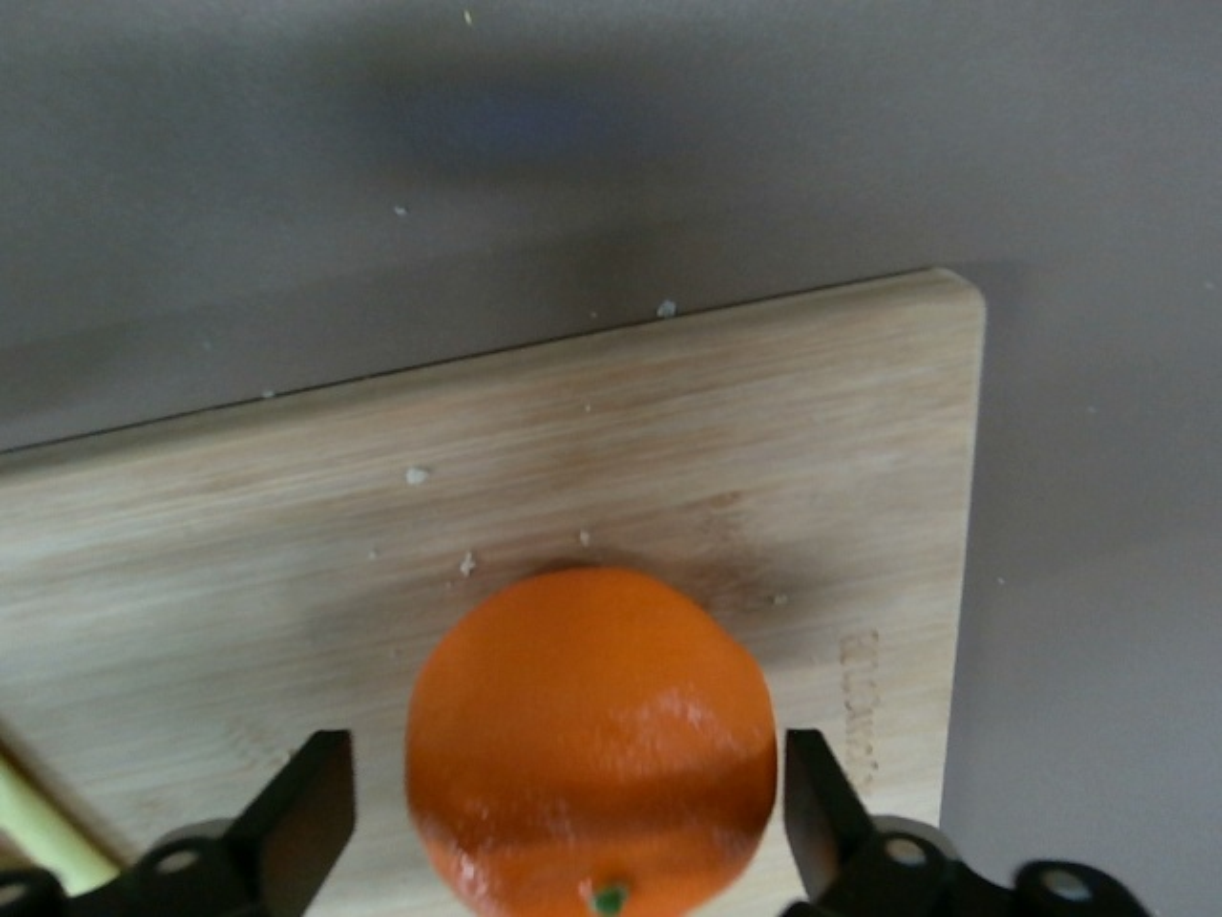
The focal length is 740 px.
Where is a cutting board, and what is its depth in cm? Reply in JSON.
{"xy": [573, 495], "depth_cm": 15.3}
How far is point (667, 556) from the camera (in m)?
0.163
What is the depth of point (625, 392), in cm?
14.2
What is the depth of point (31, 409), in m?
0.147
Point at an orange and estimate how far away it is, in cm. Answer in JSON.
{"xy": [592, 734], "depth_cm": 12.3}
